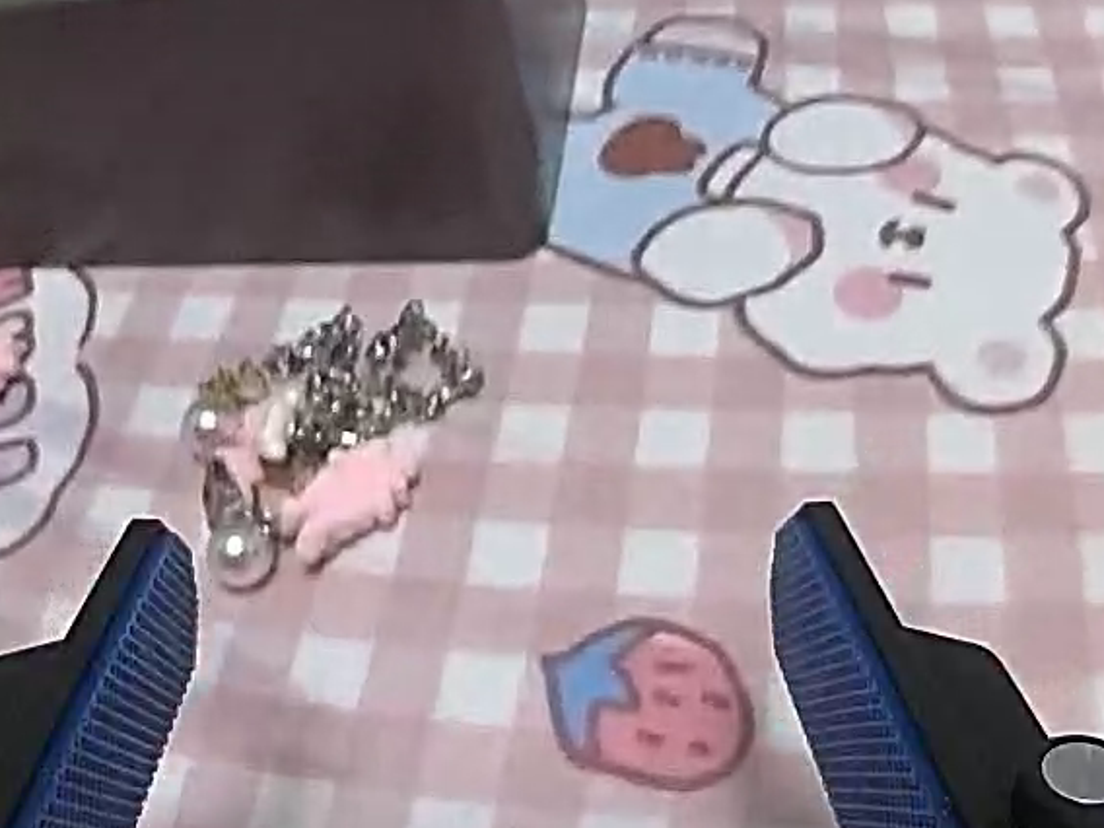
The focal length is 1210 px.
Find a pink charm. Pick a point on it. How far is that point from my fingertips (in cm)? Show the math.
Where the fingertips would meet: pixel (478, 588), depth ≈ 12.9 cm
Pink charm: pixel (356, 492), depth ≈ 20.2 cm
Ahead = object depth - fingertip depth = 20.2 - 12.9 = 7.3 cm
Right of the fingertips ≈ -2.0 cm
Down from the fingertips ≈ 0.4 cm
Total distance = sqrt(ahead^2 + right^2 + down^2) = sqrt(7.3^2 + (-2.0)^2 + 0.4^2) = 7.6 cm
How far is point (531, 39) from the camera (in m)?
0.230
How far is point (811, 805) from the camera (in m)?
0.152
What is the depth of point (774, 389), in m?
0.205
